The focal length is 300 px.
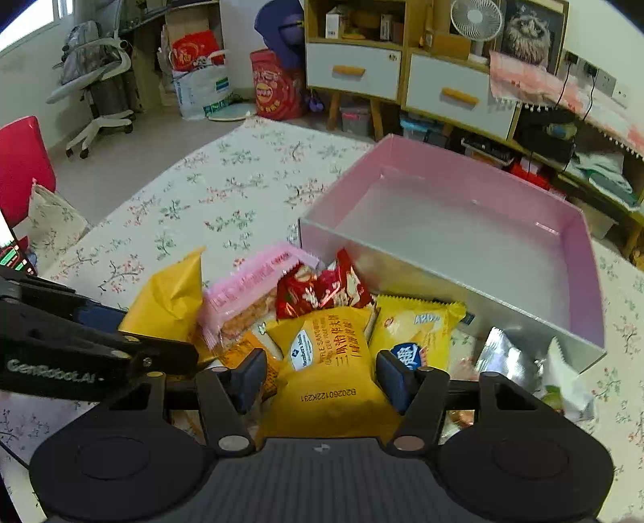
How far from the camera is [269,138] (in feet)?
1.335

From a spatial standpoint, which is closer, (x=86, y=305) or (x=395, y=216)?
(x=86, y=305)

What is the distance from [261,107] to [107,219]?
1.157m

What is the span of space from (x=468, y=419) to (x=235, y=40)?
1860 mm

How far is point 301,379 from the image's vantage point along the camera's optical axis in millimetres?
119

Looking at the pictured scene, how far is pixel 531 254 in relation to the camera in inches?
10.01

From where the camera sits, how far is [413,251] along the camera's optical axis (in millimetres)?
256

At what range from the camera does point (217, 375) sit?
0.088 meters

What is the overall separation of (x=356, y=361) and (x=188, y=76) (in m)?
1.617

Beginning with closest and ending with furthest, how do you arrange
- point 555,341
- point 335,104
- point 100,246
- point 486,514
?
point 486,514, point 555,341, point 100,246, point 335,104

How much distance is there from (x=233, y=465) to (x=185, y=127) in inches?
66.42

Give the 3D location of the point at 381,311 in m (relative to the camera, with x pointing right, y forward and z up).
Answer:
(0.040, 0.201, -0.019)

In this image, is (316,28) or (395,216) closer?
(395,216)

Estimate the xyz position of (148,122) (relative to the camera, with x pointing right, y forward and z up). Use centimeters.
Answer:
(-110.7, 144.9, 102.9)

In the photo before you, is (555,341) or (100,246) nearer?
(555,341)

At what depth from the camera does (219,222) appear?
28.8 centimetres

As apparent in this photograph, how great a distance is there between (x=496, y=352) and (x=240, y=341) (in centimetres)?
17.2

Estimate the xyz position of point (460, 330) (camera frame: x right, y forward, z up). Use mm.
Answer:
(99, 199, -33)

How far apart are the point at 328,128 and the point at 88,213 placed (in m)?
1.045

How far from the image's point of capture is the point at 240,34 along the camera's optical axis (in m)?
1.147

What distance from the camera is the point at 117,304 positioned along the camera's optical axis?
8.81 inches

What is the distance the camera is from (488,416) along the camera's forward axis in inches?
2.37

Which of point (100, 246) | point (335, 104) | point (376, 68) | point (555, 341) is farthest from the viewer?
point (335, 104)
